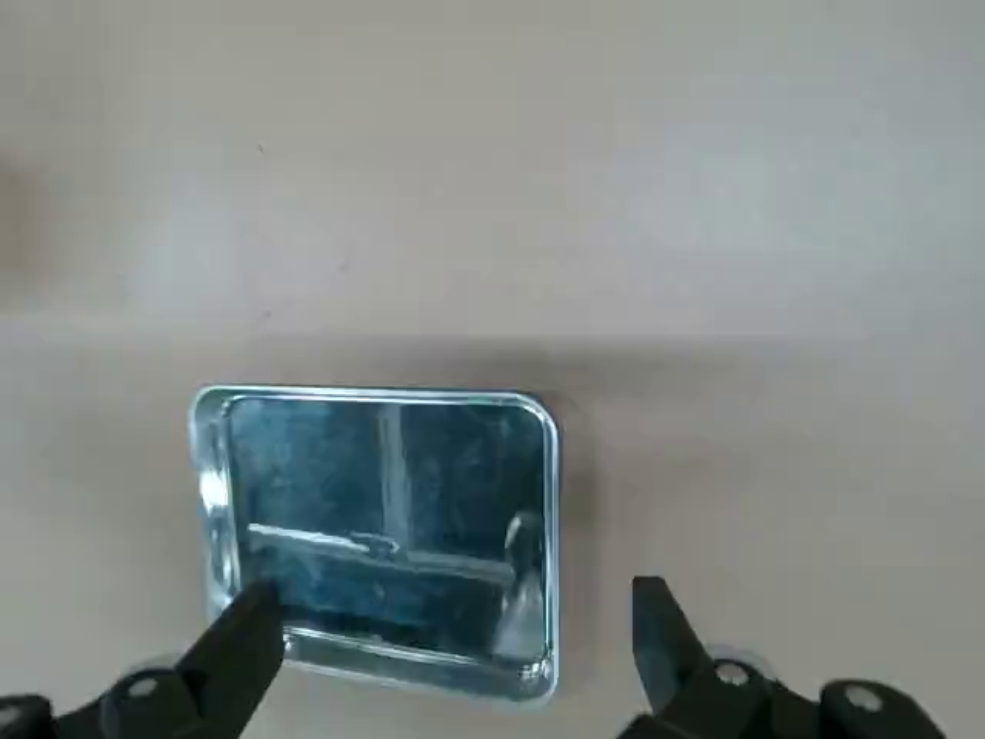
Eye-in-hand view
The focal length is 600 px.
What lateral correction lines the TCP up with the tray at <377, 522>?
7.3 cm left.
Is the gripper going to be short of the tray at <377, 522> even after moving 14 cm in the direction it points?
Yes.
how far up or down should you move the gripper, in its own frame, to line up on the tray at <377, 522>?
7.9 cm down.
